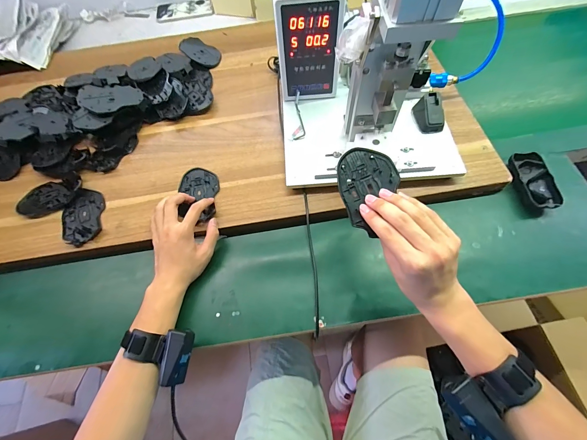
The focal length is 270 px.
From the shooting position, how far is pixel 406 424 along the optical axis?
46.9 centimetres

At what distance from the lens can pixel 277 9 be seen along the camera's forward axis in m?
0.420

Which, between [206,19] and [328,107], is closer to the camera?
[328,107]

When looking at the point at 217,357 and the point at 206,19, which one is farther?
the point at 217,357

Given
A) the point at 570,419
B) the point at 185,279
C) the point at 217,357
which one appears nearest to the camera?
the point at 570,419

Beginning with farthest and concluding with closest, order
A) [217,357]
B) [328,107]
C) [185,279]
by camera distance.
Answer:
[217,357] → [328,107] → [185,279]

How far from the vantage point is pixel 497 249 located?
0.456 metres

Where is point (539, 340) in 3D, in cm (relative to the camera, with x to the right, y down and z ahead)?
(63.0, 30.9, 70.7)

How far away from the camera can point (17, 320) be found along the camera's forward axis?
0.437 meters

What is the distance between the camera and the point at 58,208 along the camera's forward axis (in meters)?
0.484

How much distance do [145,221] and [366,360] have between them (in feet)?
1.688

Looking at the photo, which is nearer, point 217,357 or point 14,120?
point 14,120

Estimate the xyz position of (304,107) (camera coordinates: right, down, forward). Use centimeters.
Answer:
(2.2, -22.5, 54.5)

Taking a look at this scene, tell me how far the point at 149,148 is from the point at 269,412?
553 mm

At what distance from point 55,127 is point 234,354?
929mm

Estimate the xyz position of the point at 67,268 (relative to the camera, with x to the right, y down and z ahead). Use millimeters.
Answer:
(-394, 84, 469)

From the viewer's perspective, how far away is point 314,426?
50.3 centimetres

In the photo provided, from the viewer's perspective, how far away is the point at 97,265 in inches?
18.59

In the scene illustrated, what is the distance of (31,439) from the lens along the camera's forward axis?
0.792 m

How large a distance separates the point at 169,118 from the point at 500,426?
27.96 inches

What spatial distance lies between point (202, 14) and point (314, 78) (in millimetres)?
571

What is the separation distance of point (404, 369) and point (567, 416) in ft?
0.827

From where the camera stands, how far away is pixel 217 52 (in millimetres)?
680
